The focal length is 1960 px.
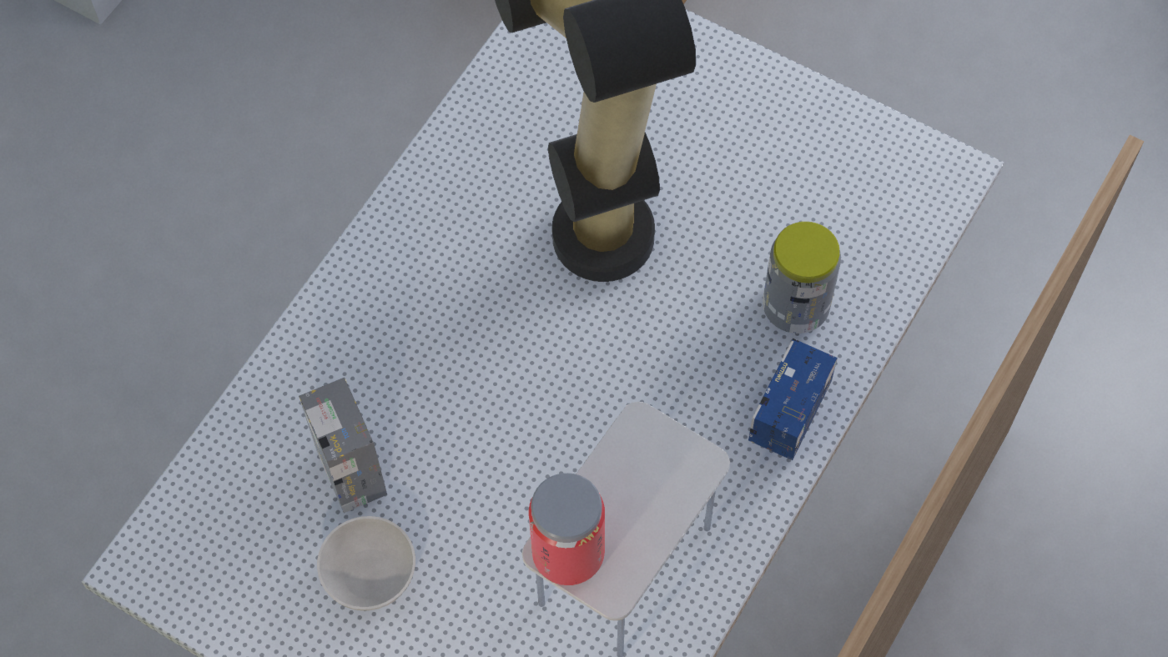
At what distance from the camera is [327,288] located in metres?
2.598

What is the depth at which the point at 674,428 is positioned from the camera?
7.506ft

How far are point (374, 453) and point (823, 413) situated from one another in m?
0.584

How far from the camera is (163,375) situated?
11.092ft

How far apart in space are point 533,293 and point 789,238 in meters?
0.360

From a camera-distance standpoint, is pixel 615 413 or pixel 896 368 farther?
pixel 896 368

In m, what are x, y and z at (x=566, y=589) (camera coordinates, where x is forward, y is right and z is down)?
(2.200, -0.020, 0.294)

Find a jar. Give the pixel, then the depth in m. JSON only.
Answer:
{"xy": [567, 529], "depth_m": 2.076}

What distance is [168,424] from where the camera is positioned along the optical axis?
333.9cm

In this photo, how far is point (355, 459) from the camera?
233.5cm

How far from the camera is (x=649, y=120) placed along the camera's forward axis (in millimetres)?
2712

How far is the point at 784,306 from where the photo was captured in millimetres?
2500

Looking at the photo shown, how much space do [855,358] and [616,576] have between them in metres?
0.522

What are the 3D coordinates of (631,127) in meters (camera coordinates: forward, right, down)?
(2.235, 0.054, -0.229)

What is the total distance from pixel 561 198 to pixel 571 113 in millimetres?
257

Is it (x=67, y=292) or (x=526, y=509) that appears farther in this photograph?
(x=67, y=292)

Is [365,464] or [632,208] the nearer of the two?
[365,464]

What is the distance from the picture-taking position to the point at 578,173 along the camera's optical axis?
2413 millimetres
